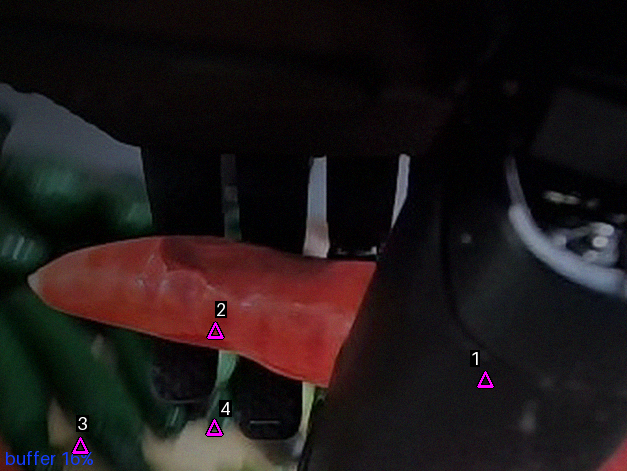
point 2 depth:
11.4 cm
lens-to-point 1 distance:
5.7 cm
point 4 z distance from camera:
29.9 cm
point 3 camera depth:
25.8 cm
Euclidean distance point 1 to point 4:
26.8 cm
